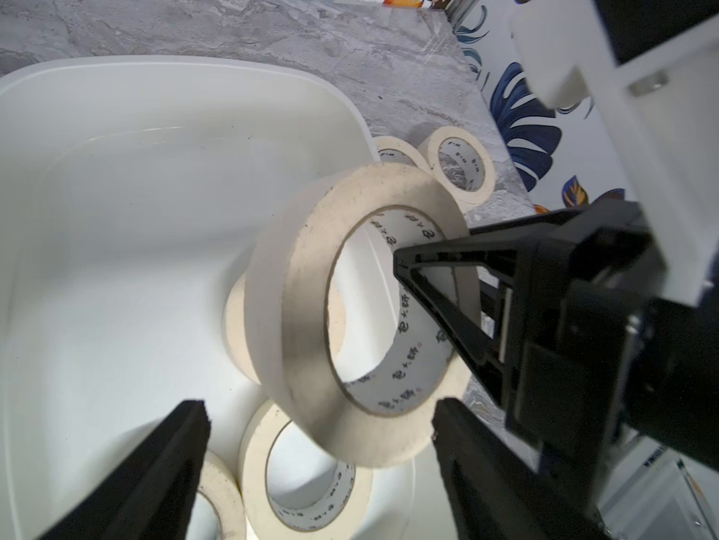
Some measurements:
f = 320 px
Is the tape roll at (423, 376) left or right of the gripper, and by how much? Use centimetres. 5.2 cm to the right
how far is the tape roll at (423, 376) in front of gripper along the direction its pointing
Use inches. 2.1 in
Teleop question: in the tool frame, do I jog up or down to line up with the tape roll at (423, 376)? down
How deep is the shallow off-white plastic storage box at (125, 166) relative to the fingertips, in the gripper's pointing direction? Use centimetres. 25.6 cm
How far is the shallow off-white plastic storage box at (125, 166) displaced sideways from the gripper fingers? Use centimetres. 19.8 cm to the left
